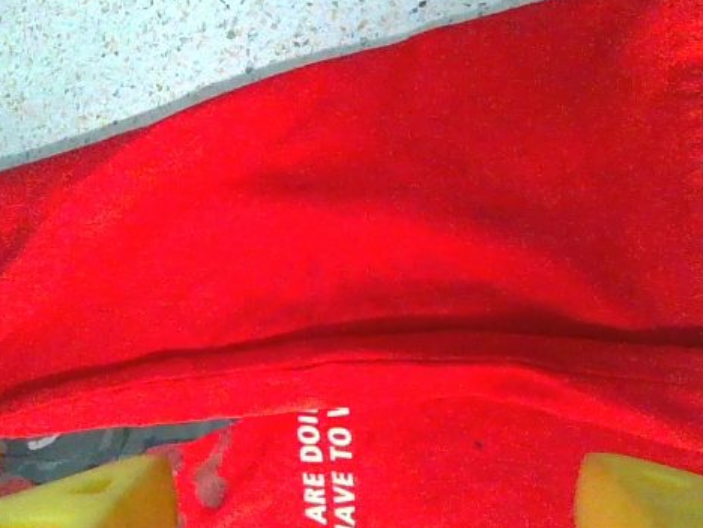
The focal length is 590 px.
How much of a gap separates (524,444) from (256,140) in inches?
5.70

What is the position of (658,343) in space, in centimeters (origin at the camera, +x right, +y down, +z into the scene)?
(8.8, 2.3, 16.6)

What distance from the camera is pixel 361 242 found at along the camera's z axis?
0.21m

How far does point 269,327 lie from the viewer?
228 millimetres

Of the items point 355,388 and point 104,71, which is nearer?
point 355,388

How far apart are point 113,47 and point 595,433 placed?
0.836 feet

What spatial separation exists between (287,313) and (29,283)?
14.4 centimetres

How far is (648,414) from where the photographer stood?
0.16 m

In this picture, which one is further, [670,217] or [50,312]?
[50,312]

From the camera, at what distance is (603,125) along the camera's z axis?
0.17m

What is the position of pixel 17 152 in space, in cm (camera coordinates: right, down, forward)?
(-17.2, -5.7, 30.5)

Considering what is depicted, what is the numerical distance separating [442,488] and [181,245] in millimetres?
141

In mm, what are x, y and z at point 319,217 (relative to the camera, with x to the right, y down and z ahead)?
(-12, -17, 217)

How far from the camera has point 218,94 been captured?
243 mm

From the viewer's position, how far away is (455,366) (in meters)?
0.18

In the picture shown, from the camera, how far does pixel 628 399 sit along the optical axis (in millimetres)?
167

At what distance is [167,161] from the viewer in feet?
0.79

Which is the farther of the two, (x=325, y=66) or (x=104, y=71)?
(x=104, y=71)

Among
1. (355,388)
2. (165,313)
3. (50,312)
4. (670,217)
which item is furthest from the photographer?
(50,312)

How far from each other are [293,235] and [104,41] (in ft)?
0.46

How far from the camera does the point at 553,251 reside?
179 millimetres

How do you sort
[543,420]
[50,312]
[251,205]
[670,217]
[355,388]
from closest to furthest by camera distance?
1. [670,217]
2. [543,420]
3. [355,388]
4. [251,205]
5. [50,312]
